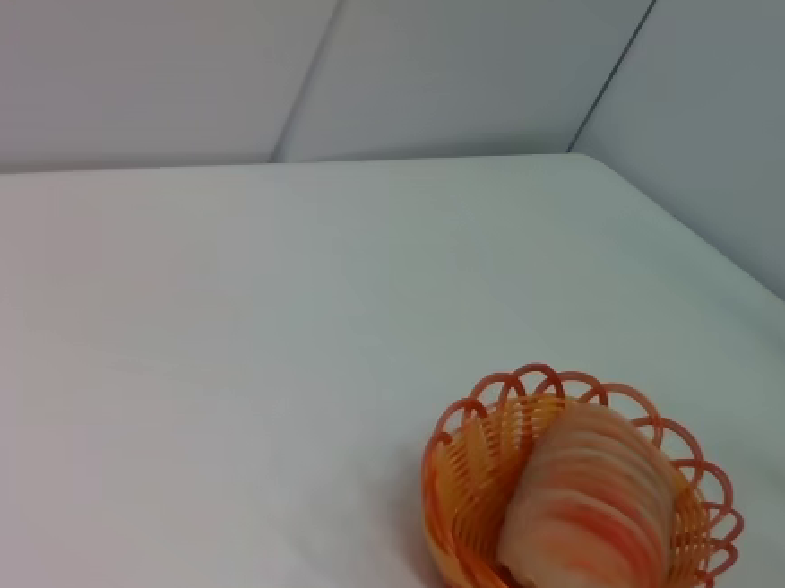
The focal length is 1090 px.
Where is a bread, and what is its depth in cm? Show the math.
Pixel: (588, 511)
Edges: (520, 479), (671, 554)
Apparent size = √((671 − 520)² + (554 − 479)²) = 169 px
Physical size ≈ 7.1 cm
Depth = focal length × physical size / apparent size = 1090 × 7.1 / 169 = 45.8 cm
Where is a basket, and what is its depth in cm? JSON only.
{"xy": [457, 470], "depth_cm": 46.0}
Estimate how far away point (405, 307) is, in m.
0.607
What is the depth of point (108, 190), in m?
0.548
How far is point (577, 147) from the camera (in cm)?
104.1
